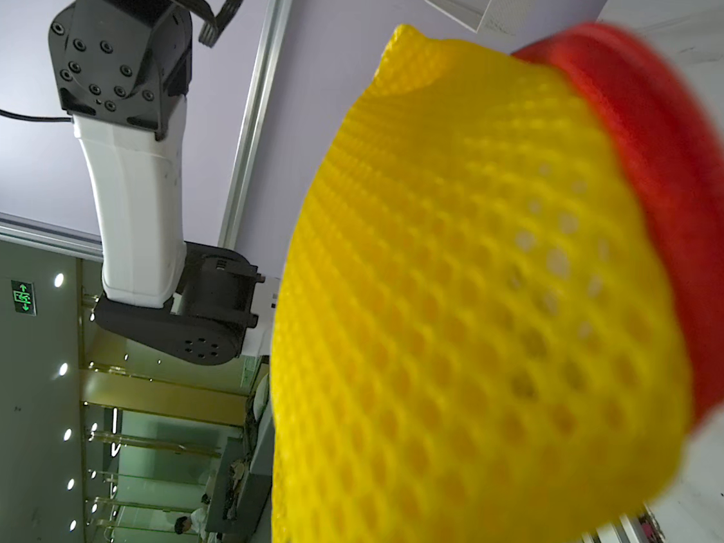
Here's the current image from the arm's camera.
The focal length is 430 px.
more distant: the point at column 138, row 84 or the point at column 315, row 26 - the point at column 315, row 26
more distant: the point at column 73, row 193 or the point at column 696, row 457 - the point at column 73, row 193
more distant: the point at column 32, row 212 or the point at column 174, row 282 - the point at column 32, row 212
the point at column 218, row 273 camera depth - 42.7 cm
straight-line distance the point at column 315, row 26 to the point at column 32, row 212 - 57.8 cm
